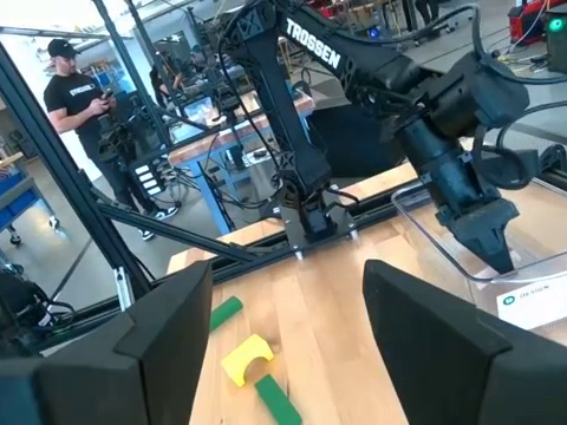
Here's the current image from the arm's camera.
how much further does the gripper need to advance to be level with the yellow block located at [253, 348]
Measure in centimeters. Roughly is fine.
31 cm

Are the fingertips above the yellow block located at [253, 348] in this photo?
yes

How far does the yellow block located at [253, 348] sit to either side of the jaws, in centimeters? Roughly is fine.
left: 2 cm

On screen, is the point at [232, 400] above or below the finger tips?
below

